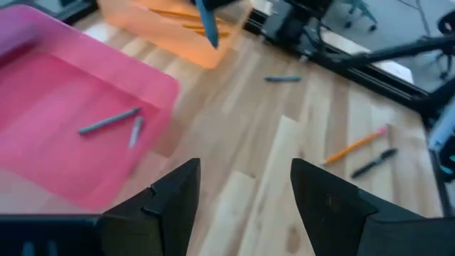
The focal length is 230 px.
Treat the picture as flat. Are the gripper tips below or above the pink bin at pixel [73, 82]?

below

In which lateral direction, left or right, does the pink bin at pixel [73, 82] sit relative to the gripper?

left

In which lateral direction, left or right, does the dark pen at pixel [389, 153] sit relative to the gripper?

right

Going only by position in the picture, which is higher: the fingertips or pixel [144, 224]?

the fingertips

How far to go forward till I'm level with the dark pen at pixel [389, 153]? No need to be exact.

29cm

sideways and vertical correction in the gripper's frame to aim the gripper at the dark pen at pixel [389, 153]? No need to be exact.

right 29cm and down 13cm

